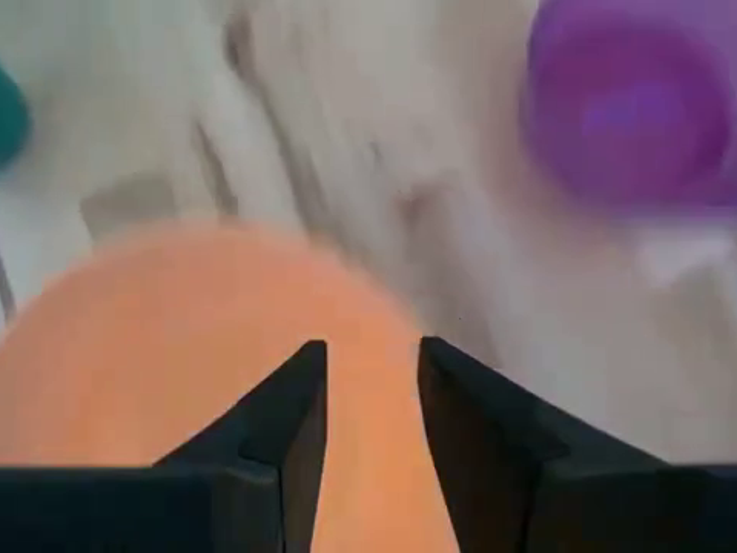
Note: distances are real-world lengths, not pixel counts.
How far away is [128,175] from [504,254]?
172 mm

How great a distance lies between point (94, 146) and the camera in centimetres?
22.1

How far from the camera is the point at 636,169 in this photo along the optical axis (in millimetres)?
222

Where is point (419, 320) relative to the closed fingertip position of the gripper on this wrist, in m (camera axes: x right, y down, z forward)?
(0.019, 0.000, 0.107)

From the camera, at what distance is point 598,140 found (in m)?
0.223

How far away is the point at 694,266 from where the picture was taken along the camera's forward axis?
221 mm

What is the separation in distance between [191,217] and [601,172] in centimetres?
18.1

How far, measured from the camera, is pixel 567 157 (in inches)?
8.75

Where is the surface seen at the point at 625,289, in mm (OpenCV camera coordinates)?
(109, 6, 219)

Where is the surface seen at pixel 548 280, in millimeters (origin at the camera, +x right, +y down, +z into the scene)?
(77, 2, 219)

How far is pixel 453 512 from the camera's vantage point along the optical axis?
0.288 feet

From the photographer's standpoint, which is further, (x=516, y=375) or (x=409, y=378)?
(x=516, y=375)

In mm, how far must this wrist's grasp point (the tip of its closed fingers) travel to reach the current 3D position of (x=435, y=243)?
118

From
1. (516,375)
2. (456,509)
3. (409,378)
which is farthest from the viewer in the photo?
(516,375)

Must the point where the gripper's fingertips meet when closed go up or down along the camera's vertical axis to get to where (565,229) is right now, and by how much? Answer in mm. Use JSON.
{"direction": "up", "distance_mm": 39}

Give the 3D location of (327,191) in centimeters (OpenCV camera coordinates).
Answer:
(-1.8, -3.8, 22.1)

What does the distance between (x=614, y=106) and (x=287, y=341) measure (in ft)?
0.593

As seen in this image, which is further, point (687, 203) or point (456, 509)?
point (687, 203)

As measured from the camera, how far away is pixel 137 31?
0.741 feet

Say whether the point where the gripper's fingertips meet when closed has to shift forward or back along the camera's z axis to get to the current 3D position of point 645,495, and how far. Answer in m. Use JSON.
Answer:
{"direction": "back", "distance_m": 0.065}

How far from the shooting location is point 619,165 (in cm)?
22.2

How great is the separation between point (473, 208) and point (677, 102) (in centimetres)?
10.1

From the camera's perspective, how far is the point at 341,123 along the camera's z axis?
223mm

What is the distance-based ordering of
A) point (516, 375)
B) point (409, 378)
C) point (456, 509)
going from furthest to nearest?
point (516, 375) > point (409, 378) > point (456, 509)

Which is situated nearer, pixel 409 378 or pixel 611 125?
pixel 409 378

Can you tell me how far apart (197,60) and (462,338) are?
0.174m

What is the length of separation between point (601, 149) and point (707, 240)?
0.059 m
